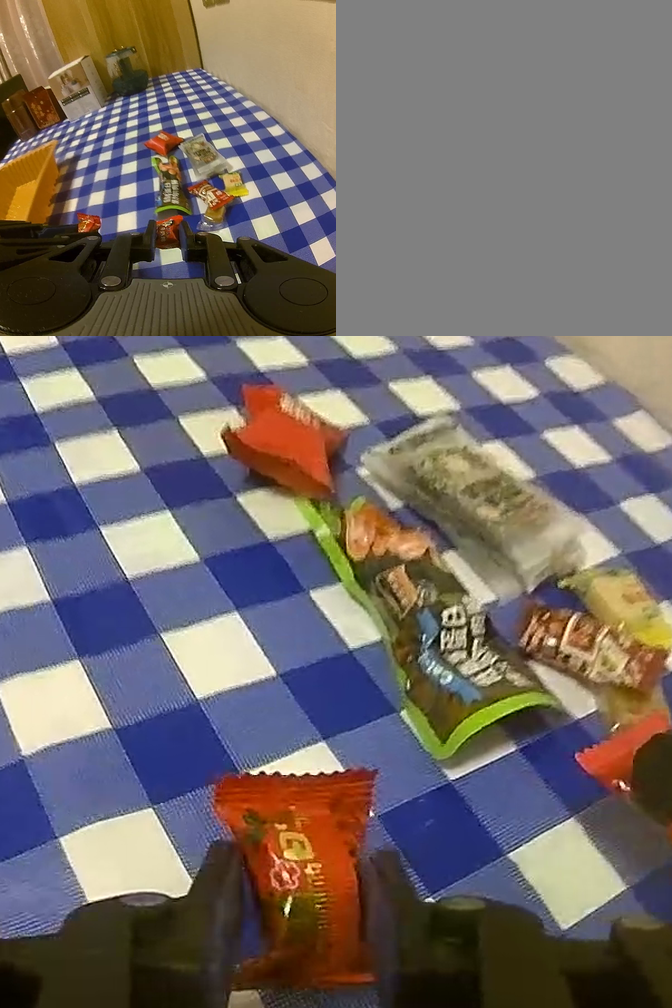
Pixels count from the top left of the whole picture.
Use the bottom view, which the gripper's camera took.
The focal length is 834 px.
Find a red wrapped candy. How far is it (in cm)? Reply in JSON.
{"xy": [301, 878], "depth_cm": 14.8}
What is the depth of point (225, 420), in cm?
34.4
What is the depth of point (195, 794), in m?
0.225
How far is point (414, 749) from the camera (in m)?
0.247
